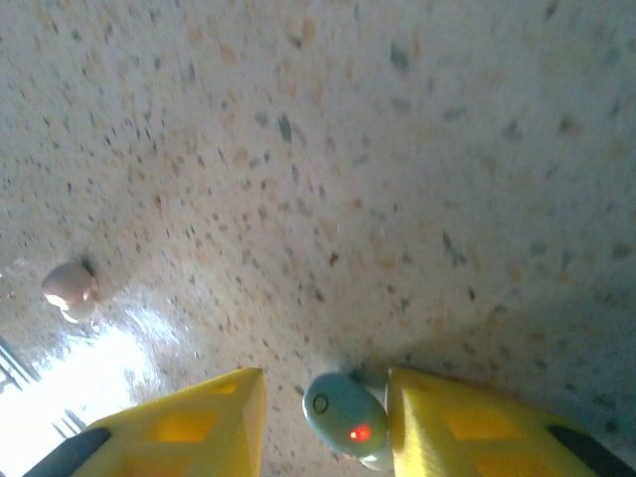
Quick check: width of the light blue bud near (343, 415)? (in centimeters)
About 1.6 cm.
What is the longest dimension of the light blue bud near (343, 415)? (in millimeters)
About 25 mm.
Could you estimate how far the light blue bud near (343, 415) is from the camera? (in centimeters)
About 8.9 cm.
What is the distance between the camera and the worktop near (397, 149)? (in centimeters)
About 6.8 cm.
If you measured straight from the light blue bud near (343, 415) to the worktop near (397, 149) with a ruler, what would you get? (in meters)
About 0.060 m.
